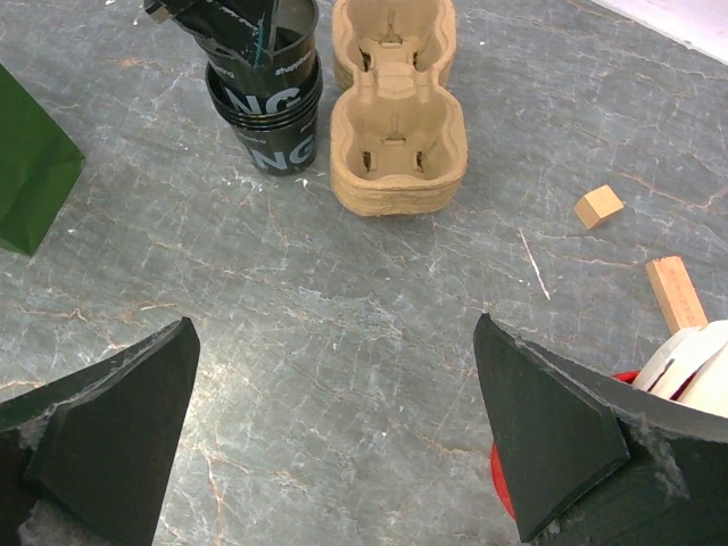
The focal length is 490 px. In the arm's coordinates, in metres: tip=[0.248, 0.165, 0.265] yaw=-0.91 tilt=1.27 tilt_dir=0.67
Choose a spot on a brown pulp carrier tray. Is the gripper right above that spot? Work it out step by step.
Brown pulp carrier tray: at (397, 162)
Going straight down, the gripper lands at: (346, 417)
Offset right in the picture ≈ 0.046 m
Offset up in the picture ≈ 0.207 m
Picture right, in the arm's axes = (cos(yaw), sin(yaw)) = (cos(-0.91), sin(-0.91)) = (0.614, -0.790)
Picture up, in the arm's axes = (-sin(yaw), cos(yaw)) = (0.790, 0.614)
Move = offset right * picture right + offset up * picture up = 0.046 * (0.614, -0.790) + 0.207 * (0.790, 0.614) = (0.192, 0.091) m
Goal = tip + move = (0.248, 0.165) + (0.192, 0.091) = (0.440, 0.256) m
Distance to move = sqrt(0.192^2 + 0.091^2) = 0.212 m
Lined up (within 0.02 m)? 0.212 >= 0.02, so no
